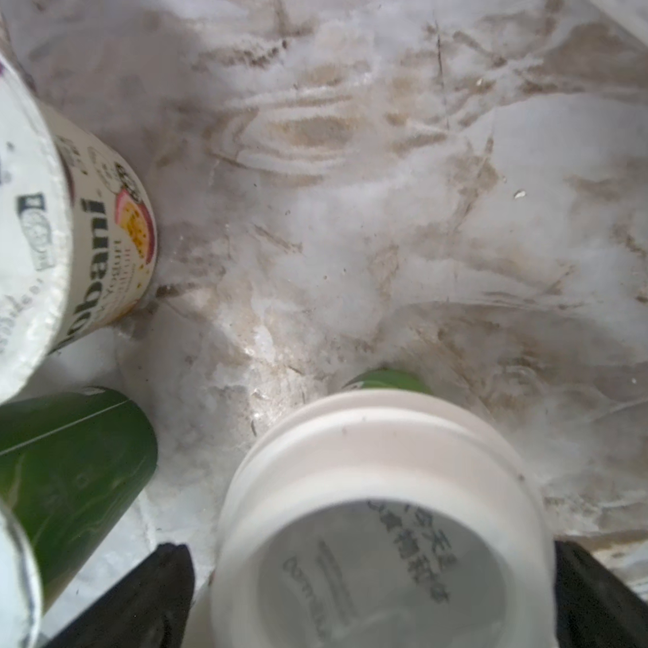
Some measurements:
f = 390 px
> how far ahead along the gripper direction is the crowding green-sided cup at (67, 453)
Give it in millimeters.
Around 24 mm.
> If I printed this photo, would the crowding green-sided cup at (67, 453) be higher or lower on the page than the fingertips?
Higher.
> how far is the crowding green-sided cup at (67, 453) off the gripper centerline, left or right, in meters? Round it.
0.09 m to the left.
